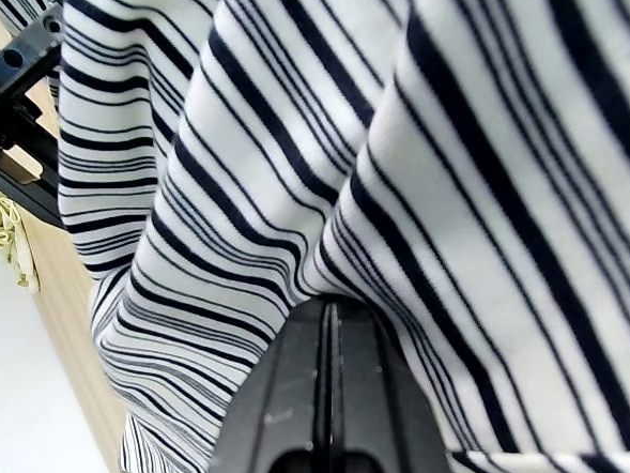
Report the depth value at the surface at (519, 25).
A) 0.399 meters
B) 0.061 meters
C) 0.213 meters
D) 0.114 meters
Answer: B
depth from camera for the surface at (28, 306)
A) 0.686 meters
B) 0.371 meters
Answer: A
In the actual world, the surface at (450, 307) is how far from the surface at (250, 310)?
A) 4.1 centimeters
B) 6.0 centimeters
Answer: B
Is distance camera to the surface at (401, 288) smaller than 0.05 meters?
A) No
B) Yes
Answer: A
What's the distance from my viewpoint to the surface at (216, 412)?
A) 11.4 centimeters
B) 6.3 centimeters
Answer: A
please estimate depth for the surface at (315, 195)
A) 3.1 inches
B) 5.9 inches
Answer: A
